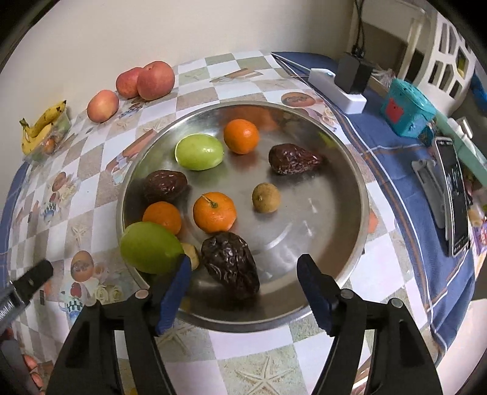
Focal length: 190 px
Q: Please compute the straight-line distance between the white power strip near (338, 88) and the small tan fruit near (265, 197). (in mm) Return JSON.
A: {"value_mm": 237}
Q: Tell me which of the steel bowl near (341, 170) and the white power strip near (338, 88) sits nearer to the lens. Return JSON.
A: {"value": "steel bowl"}
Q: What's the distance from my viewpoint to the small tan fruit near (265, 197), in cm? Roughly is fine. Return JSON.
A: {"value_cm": 15}
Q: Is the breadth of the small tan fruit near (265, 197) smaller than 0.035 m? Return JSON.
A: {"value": true}
